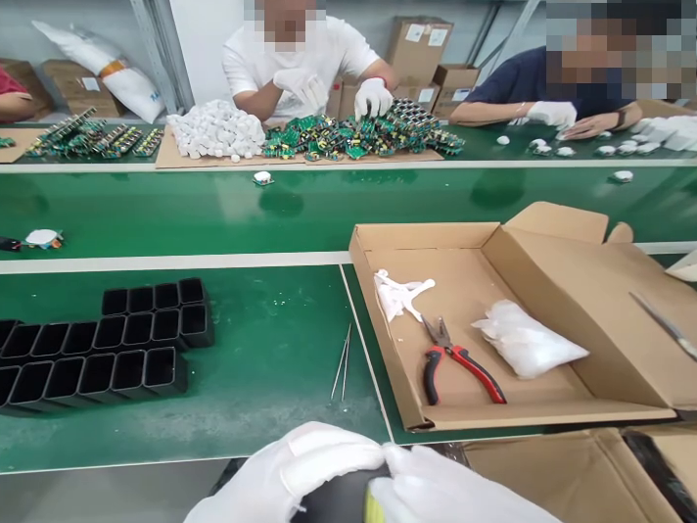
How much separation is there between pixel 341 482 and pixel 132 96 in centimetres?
308.9

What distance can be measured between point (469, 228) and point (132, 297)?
61.6cm

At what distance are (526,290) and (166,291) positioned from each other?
1.770ft

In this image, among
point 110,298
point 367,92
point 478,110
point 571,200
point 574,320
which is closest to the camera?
point 110,298

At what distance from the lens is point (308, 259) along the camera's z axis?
1.772 ft

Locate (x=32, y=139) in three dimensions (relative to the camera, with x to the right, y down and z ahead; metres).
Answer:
(-0.833, -0.425, 0.752)

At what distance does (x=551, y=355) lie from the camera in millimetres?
405

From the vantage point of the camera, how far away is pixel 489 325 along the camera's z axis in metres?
0.439

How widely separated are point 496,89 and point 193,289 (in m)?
1.269

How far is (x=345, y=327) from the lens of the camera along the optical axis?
43.4 cm

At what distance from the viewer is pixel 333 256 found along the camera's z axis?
56.0 centimetres

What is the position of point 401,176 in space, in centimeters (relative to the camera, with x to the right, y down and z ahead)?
(15.1, -34.2, 109.2)

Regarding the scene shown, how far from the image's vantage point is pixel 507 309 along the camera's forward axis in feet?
1.481

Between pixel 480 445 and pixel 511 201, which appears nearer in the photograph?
pixel 480 445

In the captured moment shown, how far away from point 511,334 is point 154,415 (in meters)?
0.447

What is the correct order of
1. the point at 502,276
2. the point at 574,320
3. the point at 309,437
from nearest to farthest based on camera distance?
the point at 309,437
the point at 574,320
the point at 502,276

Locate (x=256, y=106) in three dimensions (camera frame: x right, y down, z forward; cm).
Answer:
(-27.1, -57.2, 94.3)

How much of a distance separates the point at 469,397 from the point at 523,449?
94mm

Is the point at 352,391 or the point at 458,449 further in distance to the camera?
the point at 458,449

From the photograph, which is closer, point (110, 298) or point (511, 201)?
point (110, 298)

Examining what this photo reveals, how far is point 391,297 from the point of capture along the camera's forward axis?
0.481 metres

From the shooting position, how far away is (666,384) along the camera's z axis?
0.378 metres

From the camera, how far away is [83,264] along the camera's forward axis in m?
0.417
